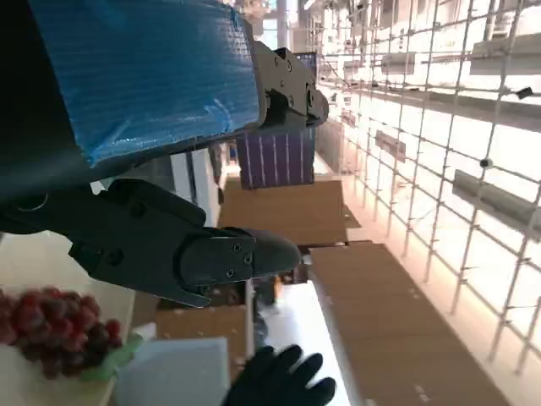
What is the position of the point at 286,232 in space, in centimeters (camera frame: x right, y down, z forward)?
(14.6, 23.5, 289.5)

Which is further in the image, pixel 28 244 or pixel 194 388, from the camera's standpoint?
pixel 194 388

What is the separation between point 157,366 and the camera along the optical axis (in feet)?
3.131

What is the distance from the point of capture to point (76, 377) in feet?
1.128

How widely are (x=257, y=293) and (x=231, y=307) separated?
1.069 ft

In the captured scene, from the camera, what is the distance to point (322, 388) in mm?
318

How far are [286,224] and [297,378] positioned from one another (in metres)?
2.596

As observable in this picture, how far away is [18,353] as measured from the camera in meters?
0.282

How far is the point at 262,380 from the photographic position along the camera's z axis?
0.324 m

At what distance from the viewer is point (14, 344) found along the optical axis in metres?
0.280

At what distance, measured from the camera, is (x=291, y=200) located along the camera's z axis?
2987 millimetres

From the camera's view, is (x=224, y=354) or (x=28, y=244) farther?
(x=224, y=354)

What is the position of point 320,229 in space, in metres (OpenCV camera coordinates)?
(0.457, 0.217, 2.951)

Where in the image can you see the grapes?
(51,328)

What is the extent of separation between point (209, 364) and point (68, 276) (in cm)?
71.2

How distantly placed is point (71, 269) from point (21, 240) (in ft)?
0.283

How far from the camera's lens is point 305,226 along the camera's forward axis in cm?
293.6
